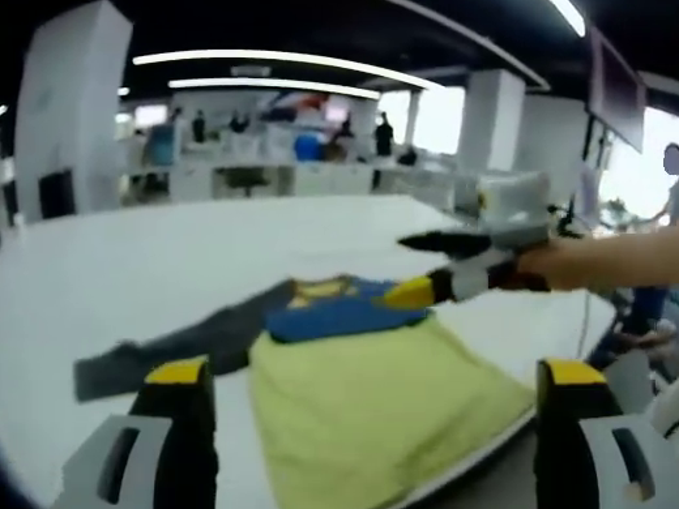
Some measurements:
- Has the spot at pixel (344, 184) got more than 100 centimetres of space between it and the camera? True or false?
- True.
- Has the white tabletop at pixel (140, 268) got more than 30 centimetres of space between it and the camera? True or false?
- True.
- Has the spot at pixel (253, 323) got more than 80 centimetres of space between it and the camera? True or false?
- False.
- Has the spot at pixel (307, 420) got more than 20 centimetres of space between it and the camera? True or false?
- True.
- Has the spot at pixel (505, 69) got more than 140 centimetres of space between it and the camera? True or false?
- True.
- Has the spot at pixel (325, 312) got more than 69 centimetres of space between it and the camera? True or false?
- False.
